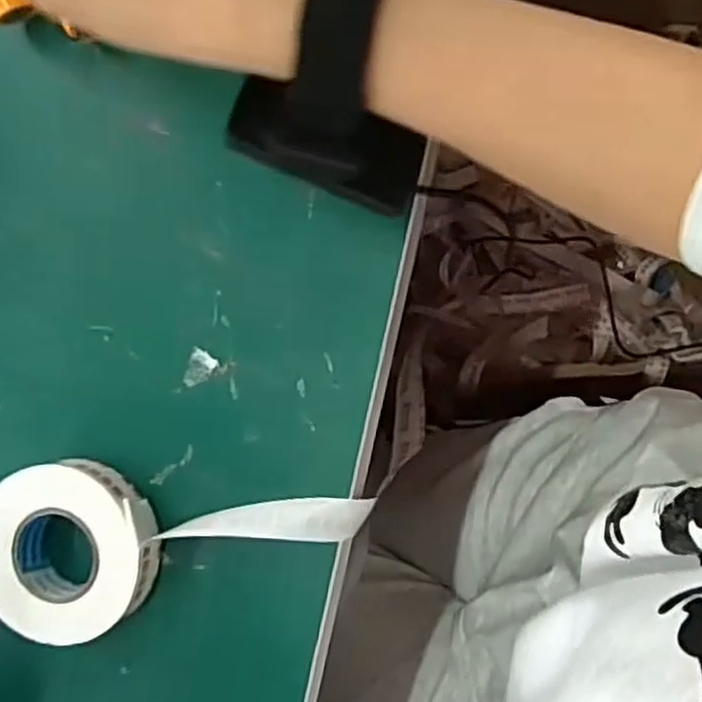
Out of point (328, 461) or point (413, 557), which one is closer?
point (328, 461)

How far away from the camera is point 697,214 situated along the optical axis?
0.242 metres

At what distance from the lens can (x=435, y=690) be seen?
48.9 cm

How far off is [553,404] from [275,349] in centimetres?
28.0

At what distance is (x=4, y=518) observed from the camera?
0.357 meters

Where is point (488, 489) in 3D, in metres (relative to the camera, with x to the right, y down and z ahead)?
(0.097, 0.097, 0.516)

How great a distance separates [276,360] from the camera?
34.5cm

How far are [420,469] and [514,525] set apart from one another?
0.270ft

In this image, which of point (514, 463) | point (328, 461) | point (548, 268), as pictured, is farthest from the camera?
point (548, 268)

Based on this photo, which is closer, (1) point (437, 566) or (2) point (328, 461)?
(2) point (328, 461)

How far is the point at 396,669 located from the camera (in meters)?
0.518

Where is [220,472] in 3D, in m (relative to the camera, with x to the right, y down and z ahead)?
(-0.058, 0.056, 0.352)

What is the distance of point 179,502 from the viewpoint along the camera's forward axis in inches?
14.10

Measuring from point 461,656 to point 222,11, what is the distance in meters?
0.382

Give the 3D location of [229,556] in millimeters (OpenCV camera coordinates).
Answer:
(-53, 94, 351)

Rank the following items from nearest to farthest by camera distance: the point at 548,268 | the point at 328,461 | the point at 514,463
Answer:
the point at 328,461
the point at 514,463
the point at 548,268

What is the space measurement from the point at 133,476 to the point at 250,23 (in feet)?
0.698

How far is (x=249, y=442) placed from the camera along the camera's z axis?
34.8 cm

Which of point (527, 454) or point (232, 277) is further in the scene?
point (527, 454)

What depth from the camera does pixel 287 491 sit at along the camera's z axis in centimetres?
34.2

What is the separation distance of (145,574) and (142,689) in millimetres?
62

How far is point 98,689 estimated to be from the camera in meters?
0.370

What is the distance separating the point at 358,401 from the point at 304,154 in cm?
11.0
